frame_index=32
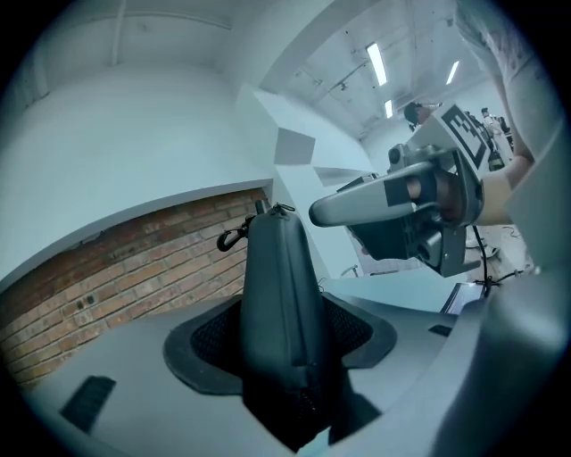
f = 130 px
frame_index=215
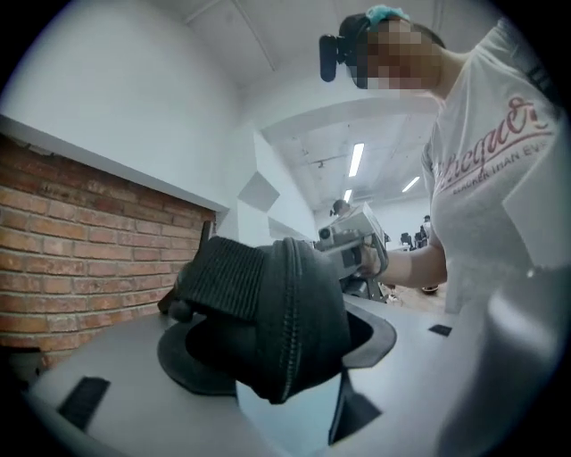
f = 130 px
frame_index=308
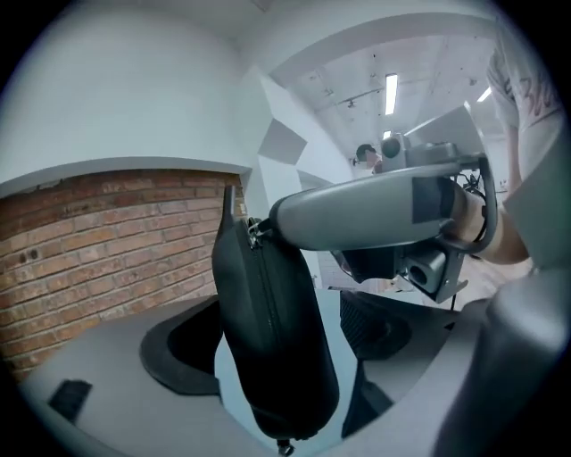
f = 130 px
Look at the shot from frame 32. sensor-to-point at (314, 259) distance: 864mm.
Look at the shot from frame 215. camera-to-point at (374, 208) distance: 4251mm.
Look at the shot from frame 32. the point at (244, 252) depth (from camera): 768mm.
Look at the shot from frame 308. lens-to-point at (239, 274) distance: 66mm.
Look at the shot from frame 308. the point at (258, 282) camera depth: 66mm.
